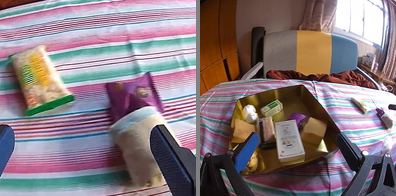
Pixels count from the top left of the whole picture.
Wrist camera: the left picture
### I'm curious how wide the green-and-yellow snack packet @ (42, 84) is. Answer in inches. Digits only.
2.1

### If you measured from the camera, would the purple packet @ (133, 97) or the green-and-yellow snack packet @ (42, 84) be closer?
purple packet

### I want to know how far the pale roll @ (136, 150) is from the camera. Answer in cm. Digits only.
17.1

